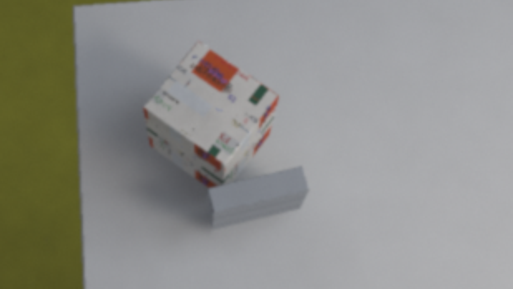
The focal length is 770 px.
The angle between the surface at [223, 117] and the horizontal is 0°.
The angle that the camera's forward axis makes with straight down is 20°.
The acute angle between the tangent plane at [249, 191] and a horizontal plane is 0°.
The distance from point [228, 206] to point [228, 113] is 0.076 m.
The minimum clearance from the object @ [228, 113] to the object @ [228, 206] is 0.006 m.
